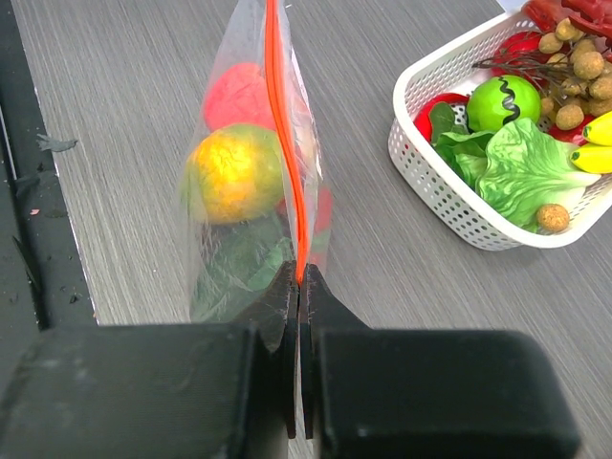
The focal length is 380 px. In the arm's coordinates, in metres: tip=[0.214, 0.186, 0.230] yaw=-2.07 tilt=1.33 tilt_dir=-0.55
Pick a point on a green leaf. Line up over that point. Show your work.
Green leaf: pixel (530, 174)
Going straight down, the gripper lands at: (256, 350)
Offset right in the picture ≈ 0.246 m
Offset up in the picture ≈ 0.156 m
Picture right, in the arm's axes = (cos(yaw), sin(yaw)) = (cos(-2.07), sin(-2.07)) = (-0.479, -0.878)
Picture up, in the arm's axes = (-sin(yaw), cos(yaw)) = (0.878, -0.479)
Move = offset right × picture right + offset up × picture up = 0.246 × (-0.479, -0.878) + 0.156 × (0.878, -0.479) = (0.019, -0.291) m
Target = tip + move = (0.214, 0.186) + (0.019, -0.291) = (0.233, -0.105) m
Distance to move = √(0.019² + (-0.291)²) = 0.292 m
Already lined up (within 0.02 m)? 0.292 ≥ 0.02, so no
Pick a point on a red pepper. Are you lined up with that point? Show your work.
Red pepper: pixel (449, 98)
Going straight down, the gripper lands at: (256, 350)
Offset right in the picture ≈ 0.228 m
Offset up in the picture ≈ 0.316 m
Picture right, in the arm's axes = (cos(yaw), sin(yaw)) = (cos(-2.07), sin(-2.07)) = (-0.479, -0.878)
Picture up, in the arm's axes = (-sin(yaw), cos(yaw)) = (0.878, -0.479)
Move = offset right × picture right + offset up × picture up = 0.228 × (-0.479, -0.878) + 0.316 × (0.878, -0.479) = (0.168, -0.352) m
Target = tip + move = (0.214, 0.186) + (0.168, -0.352) = (0.382, -0.166) m
Distance to move = √(0.168² + (-0.352)²) = 0.390 m
Lined up (within 0.02 m)? 0.390 ≥ 0.02, so no
